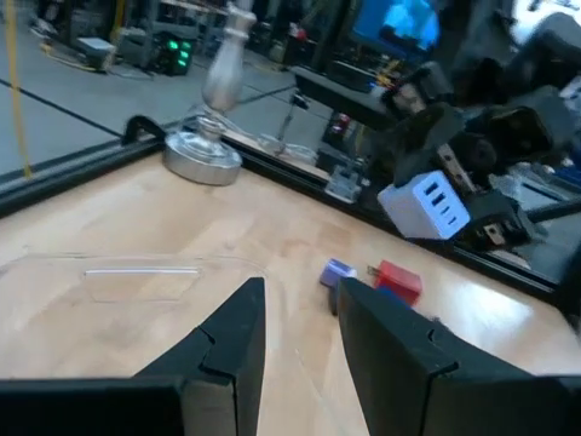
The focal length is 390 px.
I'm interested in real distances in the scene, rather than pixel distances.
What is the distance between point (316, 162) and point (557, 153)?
0.56m

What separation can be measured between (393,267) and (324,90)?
729 millimetres

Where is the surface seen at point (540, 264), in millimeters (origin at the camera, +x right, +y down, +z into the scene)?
(458, 86, 749)

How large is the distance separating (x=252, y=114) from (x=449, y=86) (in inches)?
151.92

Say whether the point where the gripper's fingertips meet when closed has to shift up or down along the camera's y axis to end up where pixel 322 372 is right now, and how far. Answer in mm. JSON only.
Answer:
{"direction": "down", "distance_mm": 121}

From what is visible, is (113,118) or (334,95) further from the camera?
(113,118)

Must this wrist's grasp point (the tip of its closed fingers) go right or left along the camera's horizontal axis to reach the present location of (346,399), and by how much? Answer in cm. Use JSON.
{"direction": "right", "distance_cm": 4.6}

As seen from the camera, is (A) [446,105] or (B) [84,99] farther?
(B) [84,99]

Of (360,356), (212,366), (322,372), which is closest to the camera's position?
(212,366)

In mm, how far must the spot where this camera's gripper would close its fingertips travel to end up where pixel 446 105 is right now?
271

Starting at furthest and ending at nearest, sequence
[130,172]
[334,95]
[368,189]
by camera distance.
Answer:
[334,95] > [368,189] > [130,172]

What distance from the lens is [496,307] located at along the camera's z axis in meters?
0.61

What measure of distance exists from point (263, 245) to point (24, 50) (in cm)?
413.5

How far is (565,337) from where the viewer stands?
60.5 centimetres

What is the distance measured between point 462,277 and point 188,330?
48.5 cm

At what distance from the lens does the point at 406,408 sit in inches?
2.68

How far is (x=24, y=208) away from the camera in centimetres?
39.0

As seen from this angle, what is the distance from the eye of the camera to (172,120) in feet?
10.84

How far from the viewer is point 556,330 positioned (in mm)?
613

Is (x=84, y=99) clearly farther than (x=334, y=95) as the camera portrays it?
Yes

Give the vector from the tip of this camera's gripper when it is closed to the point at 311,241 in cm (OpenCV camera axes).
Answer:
(2.7, 1.4, 45.9)

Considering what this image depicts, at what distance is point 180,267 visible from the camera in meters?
0.41

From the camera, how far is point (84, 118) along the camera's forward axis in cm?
268.5

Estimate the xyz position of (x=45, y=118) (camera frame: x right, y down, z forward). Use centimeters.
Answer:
(-161.3, -65.7, 246.1)

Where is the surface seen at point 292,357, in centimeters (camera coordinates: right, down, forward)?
(0.1, 12.8, 35.9)

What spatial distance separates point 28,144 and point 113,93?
1.39 metres

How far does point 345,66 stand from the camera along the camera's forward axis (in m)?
1.14
